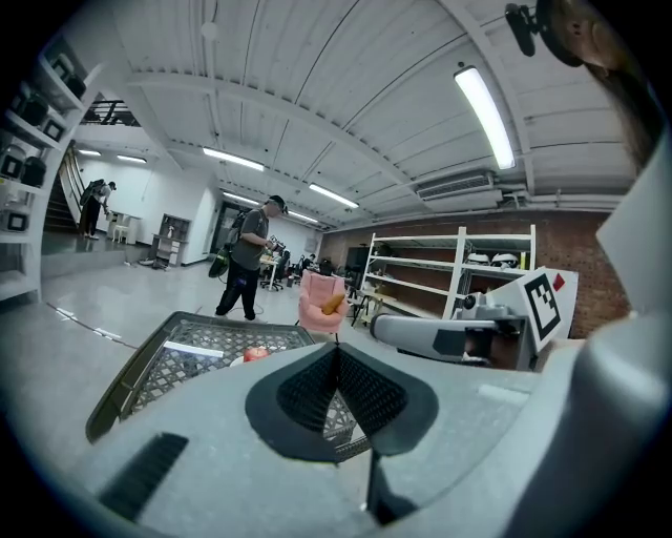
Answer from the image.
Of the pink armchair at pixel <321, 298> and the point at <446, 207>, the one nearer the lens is the pink armchair at pixel <321, 298>.
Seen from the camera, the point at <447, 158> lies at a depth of 1.83 metres.
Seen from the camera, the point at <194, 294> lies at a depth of 2.19 metres.
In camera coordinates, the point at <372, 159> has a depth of 2.19 metres.
